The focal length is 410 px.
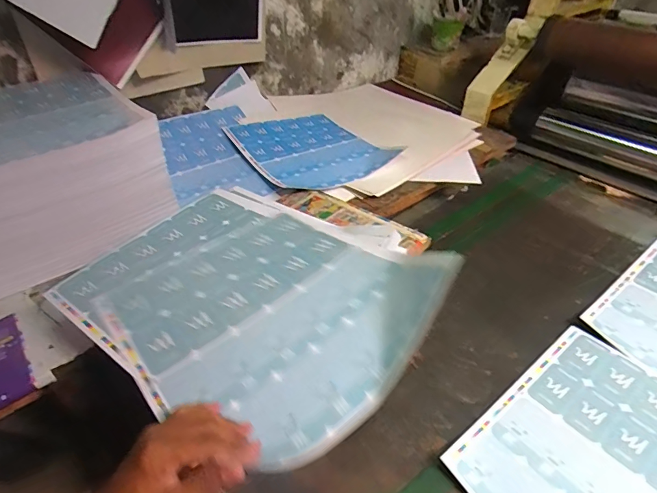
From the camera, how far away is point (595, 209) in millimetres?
1069

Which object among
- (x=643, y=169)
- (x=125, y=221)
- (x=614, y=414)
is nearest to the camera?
(x=614, y=414)

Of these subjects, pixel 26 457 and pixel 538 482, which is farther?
pixel 26 457

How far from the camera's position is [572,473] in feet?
1.943

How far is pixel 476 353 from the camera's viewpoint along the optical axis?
73.9cm

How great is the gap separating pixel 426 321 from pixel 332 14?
46.48 inches

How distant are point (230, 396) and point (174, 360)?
0.335 ft

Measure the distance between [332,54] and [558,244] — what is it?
0.906m

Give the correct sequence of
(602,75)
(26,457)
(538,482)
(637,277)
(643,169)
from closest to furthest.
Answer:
(538,482)
(637,277)
(26,457)
(643,169)
(602,75)

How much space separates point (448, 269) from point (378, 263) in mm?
126

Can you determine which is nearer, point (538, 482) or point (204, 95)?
point (538, 482)

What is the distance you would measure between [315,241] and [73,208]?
460 mm

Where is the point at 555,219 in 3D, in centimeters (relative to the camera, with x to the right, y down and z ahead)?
(52.9, -6.2, 100.9)

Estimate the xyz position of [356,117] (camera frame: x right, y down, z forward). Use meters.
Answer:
(0.085, -0.417, 1.337)

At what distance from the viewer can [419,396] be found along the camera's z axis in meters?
0.669

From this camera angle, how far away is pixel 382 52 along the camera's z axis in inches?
59.80

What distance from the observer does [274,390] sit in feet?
1.466

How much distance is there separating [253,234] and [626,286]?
2.454ft

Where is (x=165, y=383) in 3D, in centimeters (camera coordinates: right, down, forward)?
(-19.2, 16.1, 46.7)

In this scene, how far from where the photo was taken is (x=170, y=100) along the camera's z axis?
1107 mm

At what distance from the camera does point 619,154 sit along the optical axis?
1222 millimetres

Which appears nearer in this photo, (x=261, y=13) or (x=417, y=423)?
(x=417, y=423)

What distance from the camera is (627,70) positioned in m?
1.276
